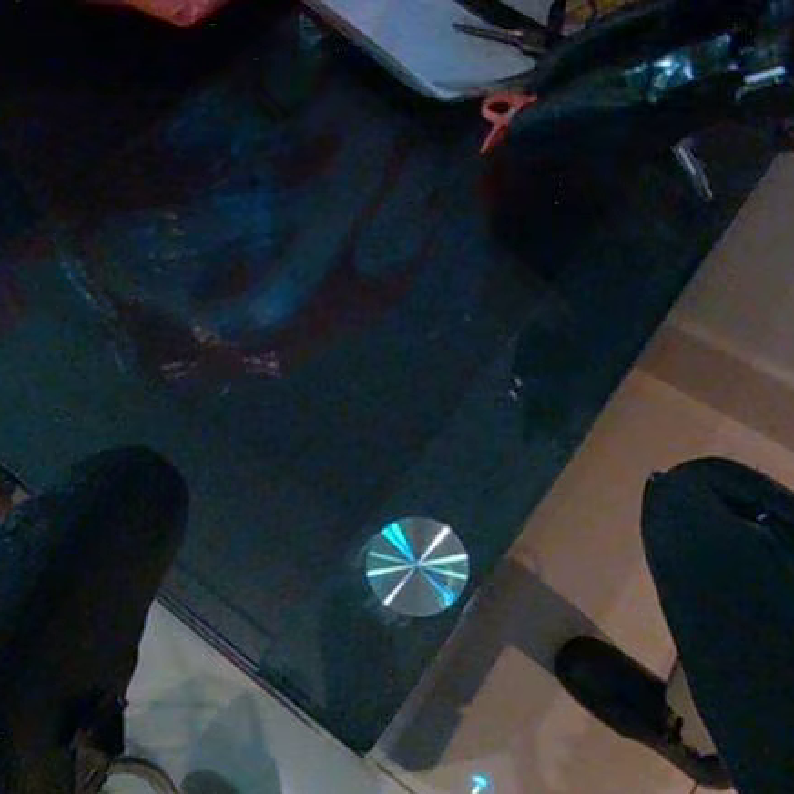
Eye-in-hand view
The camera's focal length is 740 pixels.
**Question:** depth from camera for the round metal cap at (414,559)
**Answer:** Looks like 206 mm.

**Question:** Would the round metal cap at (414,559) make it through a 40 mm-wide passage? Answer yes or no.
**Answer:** yes

